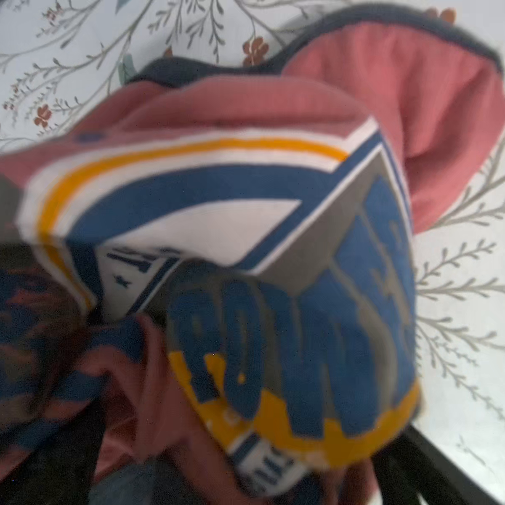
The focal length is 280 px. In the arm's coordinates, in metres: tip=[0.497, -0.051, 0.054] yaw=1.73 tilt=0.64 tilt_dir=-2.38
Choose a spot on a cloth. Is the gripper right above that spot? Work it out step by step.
Cloth: at (232, 214)
Going straight down, the gripper lands at: (231, 417)
Gap right in the image ≈ 0.019 m
Gap up in the image ≈ 0.055 m
Image right, in the arm's axes = (cos(yaw), sin(yaw)) = (cos(1.73), sin(1.73)) = (-0.159, 0.987)
Image up, in the arm's axes = (-sin(yaw), cos(yaw)) = (-0.987, -0.159)
Move = gap right * image right + gap up * image up = 0.019 * (-0.159, 0.987) + 0.055 * (-0.987, -0.159) = (-0.057, 0.010) m
Target = tip + move = (0.497, -0.051) + (-0.057, 0.010) = (0.440, -0.041) m
Distance to move = sqrt((-0.057)^2 + 0.010^2) = 0.058 m
Lined up (within 0.02 m)? 0.058 >= 0.02, so no
